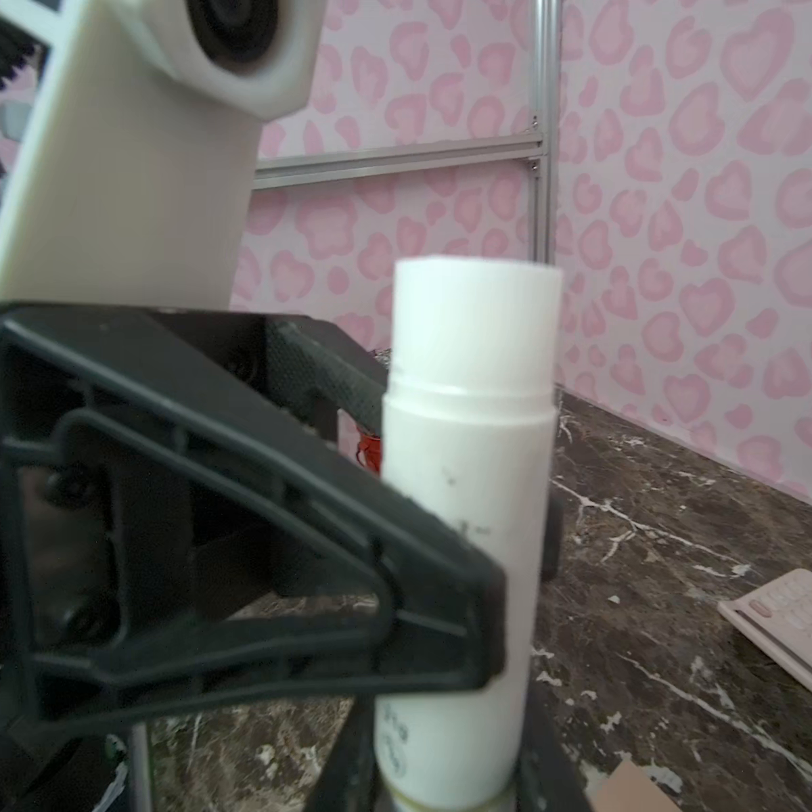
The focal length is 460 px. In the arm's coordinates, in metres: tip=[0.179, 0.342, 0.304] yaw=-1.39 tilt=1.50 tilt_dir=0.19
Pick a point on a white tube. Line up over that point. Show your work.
White tube: pixel (469, 415)
Going straight down, the gripper lands at: (436, 667)
Error right in the image ≈ 0.010 m
Error up in the image ≈ -0.007 m (measured parallel to the ground, though from here the point appears above the landing spot)
Image right, in the arm's axes = (cos(yaw), sin(yaw)) = (cos(-1.39), sin(-1.39)) = (0.180, -0.984)
Image up, in the arm's axes = (-sin(yaw), cos(yaw)) = (0.984, 0.180)
Move = error right · image right + error up · image up = 0.010 · (0.180, -0.984) + (-0.007) · (0.984, 0.180) = (-0.005, -0.011) m
New position = tip + move = (0.179, 0.342) + (-0.005, -0.011) = (0.174, 0.331) m
Distance to move = √((-0.005)² + (-0.011)²) = 0.012 m
Lined up already (within 0.02 m)? 0.012 < 0.02, so yes
